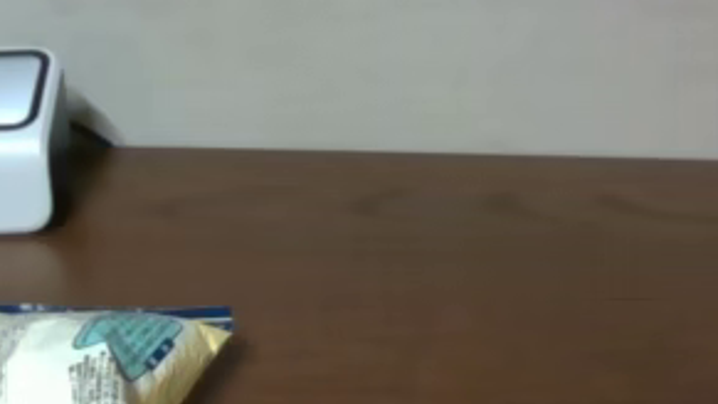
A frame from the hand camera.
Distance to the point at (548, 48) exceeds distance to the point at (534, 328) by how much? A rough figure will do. 16 cm
